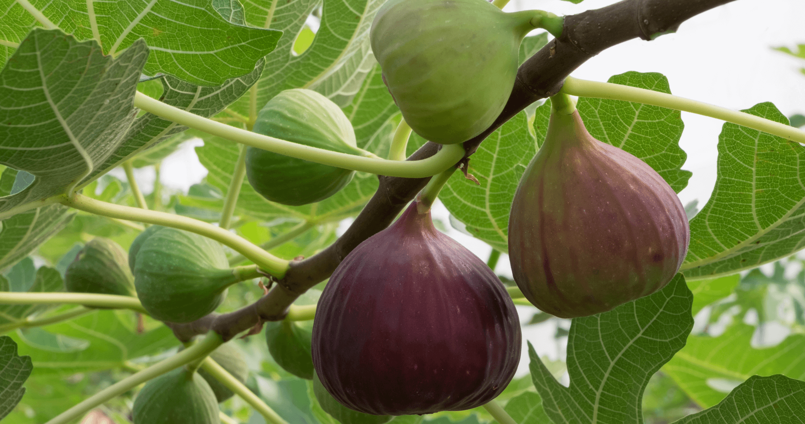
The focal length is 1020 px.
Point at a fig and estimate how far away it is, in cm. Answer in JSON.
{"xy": [592, 225], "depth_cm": 25.0}
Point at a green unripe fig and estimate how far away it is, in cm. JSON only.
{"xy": [182, 275], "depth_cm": 35.9}
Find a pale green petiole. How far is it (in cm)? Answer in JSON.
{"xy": [301, 150], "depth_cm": 26.4}
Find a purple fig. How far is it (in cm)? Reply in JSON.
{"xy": [414, 324], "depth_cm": 25.7}
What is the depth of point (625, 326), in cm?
32.8
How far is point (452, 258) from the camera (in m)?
0.272
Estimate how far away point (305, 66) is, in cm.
44.4
